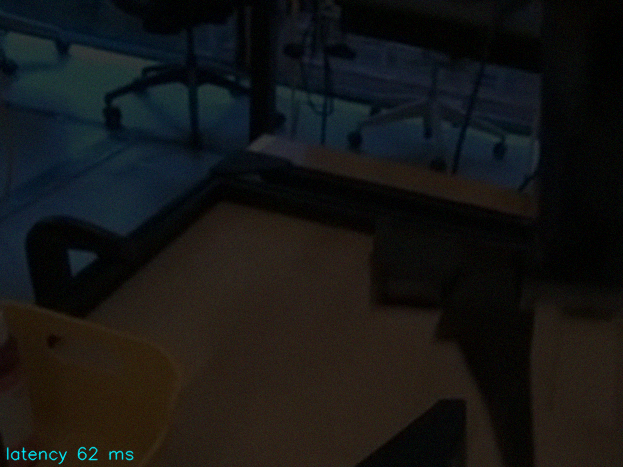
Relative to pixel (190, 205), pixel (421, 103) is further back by 8.1 feet.
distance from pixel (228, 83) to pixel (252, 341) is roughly 9.7 feet
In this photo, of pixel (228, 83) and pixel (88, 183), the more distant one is pixel (228, 83).
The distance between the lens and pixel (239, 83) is 11.1 feet.
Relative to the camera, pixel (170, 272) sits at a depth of 2.0 feet.
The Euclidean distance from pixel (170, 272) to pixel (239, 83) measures 9.4 feet.
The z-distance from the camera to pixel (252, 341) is 1.7 feet.
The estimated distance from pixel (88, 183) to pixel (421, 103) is 4.4 feet.
